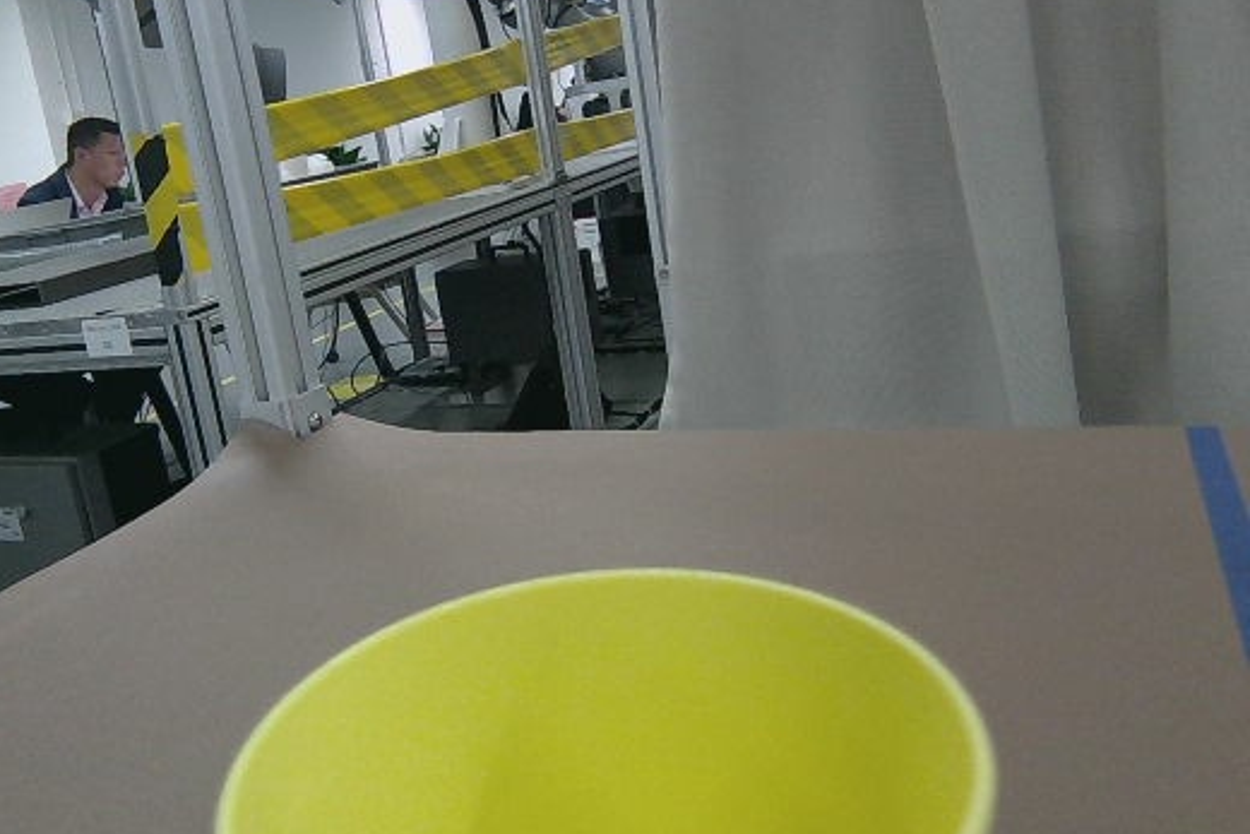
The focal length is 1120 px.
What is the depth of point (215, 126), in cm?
52.4
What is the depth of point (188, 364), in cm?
141.0
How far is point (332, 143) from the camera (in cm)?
174.2
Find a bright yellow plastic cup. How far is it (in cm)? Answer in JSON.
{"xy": [602, 729], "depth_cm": 15.0}
